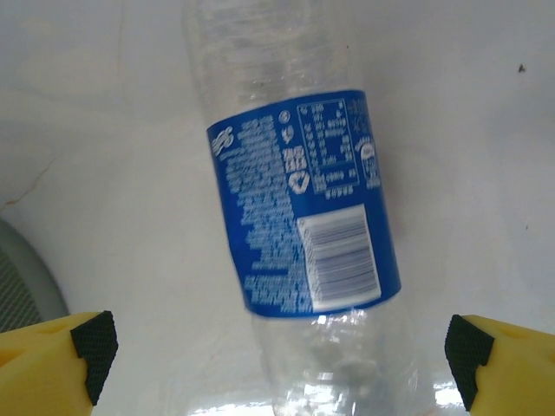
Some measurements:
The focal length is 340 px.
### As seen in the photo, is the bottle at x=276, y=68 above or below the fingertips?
Above

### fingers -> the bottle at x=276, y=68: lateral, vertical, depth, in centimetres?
Left: 0.2 cm, up: 6.2 cm and forward: 6.0 cm

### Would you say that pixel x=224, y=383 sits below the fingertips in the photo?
Yes

